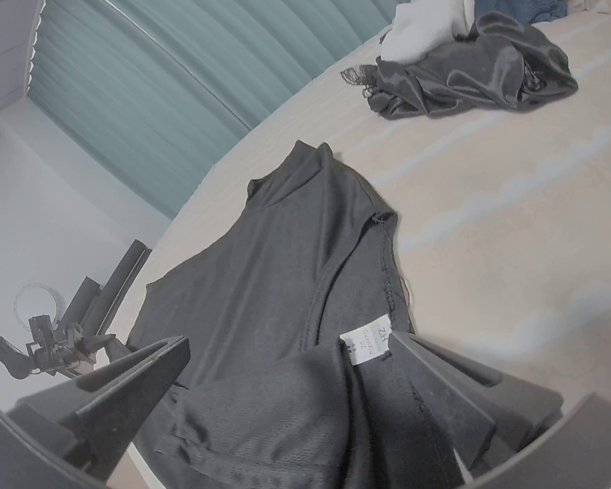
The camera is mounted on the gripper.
What distance is pixel (x=125, y=182) from the camera at, in inches? Tell me briefly.
Looks like 75.1 in.
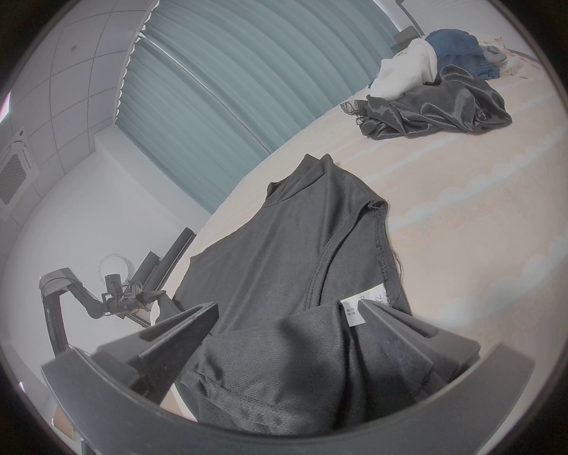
What distance is pixel (x=178, y=283) from the camera at, in inches? Tell me briefly.
Looks like 20.6 in.
